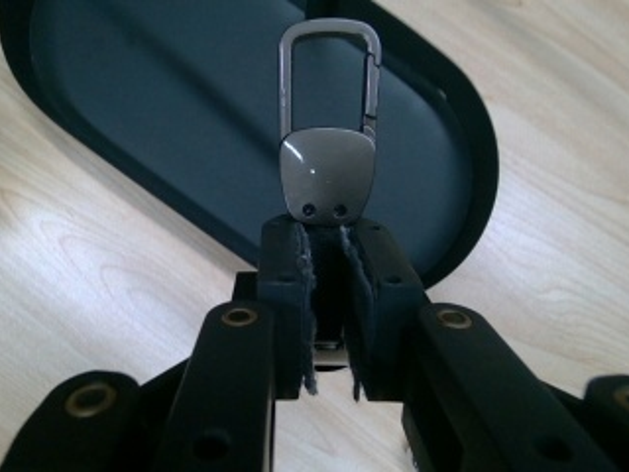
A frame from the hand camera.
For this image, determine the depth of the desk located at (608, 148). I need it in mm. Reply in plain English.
The estimated depth of the desk located at (608, 148) from the camera is 277 mm.
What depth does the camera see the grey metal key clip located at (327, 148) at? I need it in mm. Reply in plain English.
Relative to the camera, the grey metal key clip located at (327, 148) sits at a depth of 99 mm.
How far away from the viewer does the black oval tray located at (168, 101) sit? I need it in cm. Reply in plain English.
Measured from the camera, the black oval tray located at (168, 101) is 24.8 cm away.
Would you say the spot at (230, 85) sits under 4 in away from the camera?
no
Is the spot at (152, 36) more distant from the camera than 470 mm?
no
